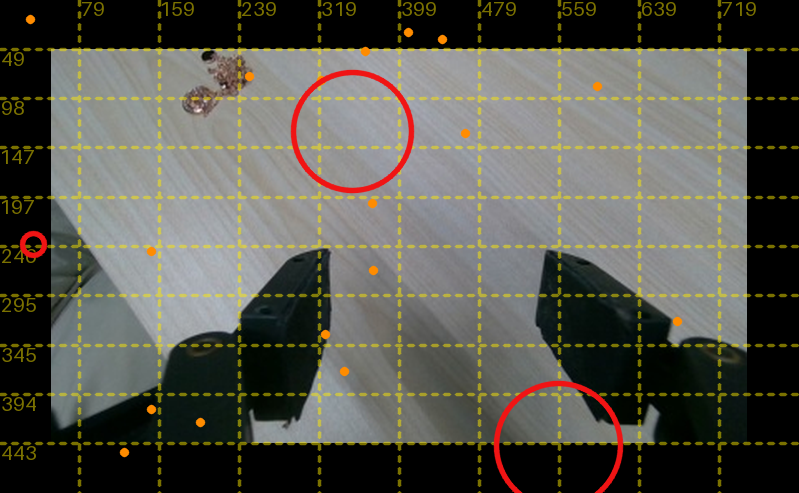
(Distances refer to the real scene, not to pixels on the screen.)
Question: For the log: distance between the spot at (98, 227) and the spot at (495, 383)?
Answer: roughly 168mm

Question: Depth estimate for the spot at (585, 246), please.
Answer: roughly 138mm

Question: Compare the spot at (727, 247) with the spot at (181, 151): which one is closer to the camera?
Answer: the spot at (727, 247)

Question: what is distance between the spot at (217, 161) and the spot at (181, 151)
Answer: roughly 18mm

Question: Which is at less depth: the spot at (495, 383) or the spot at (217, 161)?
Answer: the spot at (495, 383)

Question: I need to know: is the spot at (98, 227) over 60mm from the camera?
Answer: yes

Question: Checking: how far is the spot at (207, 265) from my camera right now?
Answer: roughly 141mm

